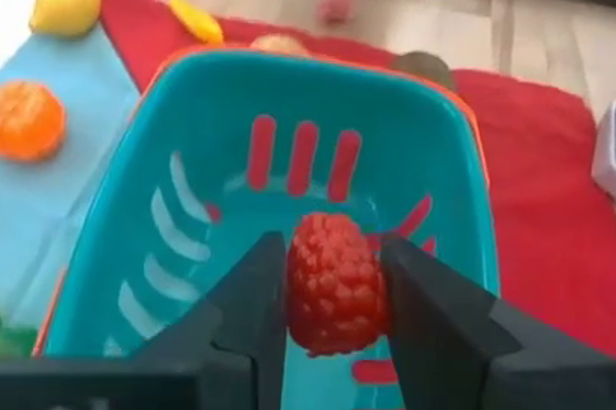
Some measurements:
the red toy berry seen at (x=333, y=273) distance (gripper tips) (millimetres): 8
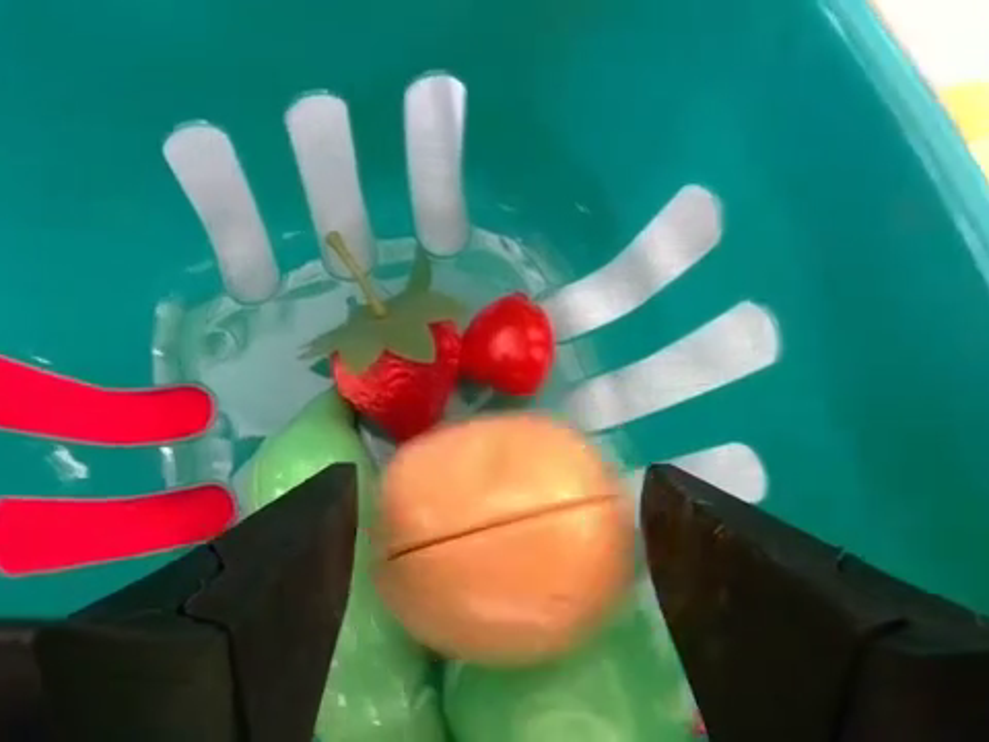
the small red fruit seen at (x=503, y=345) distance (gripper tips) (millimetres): 59
